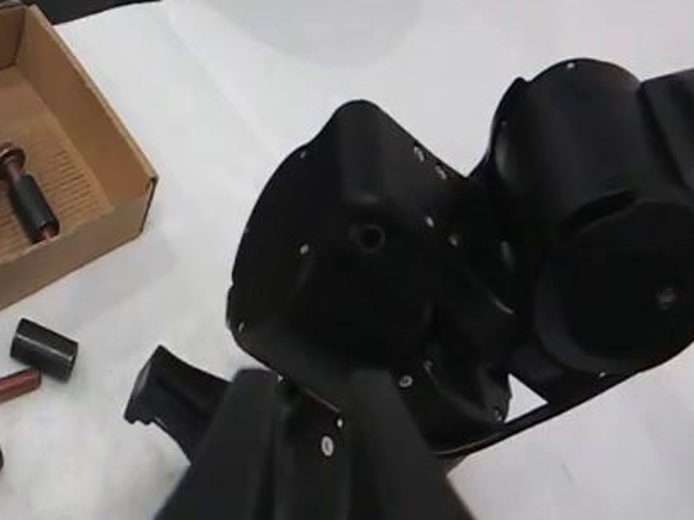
What distance is the black sleeve seen at <45, 352> from the camera at (cm)?
Answer: 40.2 cm
Is the camera more than 21 cm away from the cardboard box seen at <109, 161>?
Answer: Yep
Estimate how far from the lens pixel <353, 115> is. Use cm.
Answer: 26.6 cm
how far away is pixel <570, 72> from the camera in this shot
Use cm.
Answer: 27.1 cm
Estimate how far from the lens pixel <227, 174> is. Use cm.
Answer: 54.4 cm
Tell me the distance from the viewpoint to pixel <408, 4>. Use cm.
Answer: 77.5 cm
